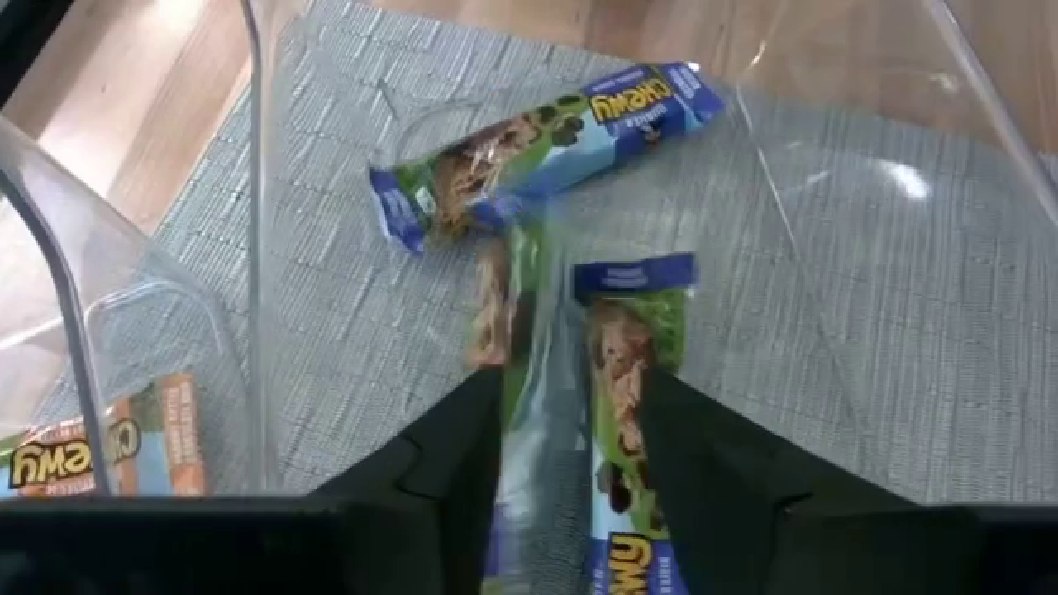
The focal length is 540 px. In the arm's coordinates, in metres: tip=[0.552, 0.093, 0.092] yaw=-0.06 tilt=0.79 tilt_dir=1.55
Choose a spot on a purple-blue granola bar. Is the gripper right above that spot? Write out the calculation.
Purple-blue granola bar: at (629, 357)
Going straight down, the gripper lands at: (575, 451)
Gap right in the image: about 0.017 m
Gap up in the image: about 0.024 m
Image right, in the arm's axes = (cos(yaw), sin(yaw)) = (cos(-0.06), sin(-0.06)) = (0.998, -0.060)
Image up, in the arm's axes = (-sin(yaw), cos(yaw)) = (0.060, 0.998)
Move = gap right * image right + gap up * image up = 0.017 * (0.998, -0.060) + 0.024 * (0.060, 0.998) = (0.018, 0.023) m
Goal = tip + move = (0.552, 0.093) + (0.018, 0.023) = (0.570, 0.116) m
Distance to move = sqrt(0.018^2 + 0.023^2) = 0.029 m
Lined up (within 0.02 m)? 0.029 >= 0.02, so no
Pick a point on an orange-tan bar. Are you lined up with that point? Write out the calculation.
Orange-tan bar: at (131, 450)
Going straight down, the gripper lands at: (575, 451)
Gap right in the image: about -0.136 m
Gap up in the image: about -0.001 m
Image right, in the arm's axes = (cos(yaw), sin(yaw)) = (cos(-0.06), sin(-0.06)) = (0.998, -0.060)
Image up, in the arm's axes = (-sin(yaw), cos(yaw)) = (0.060, 0.998)
Move = gap right * image right + gap up * image up = -0.136 * (0.998, -0.060) + (-0.001) * (0.060, 0.998) = (-0.136, 0.007) m
Goal = tip + move = (0.552, 0.093) + (-0.136, 0.007) = (0.416, 0.100) m
Distance to move = sqrt((-0.136)^2 + 0.007^2) = 0.136 m
Lined up (within 0.02 m)? 0.136 >= 0.02, so no
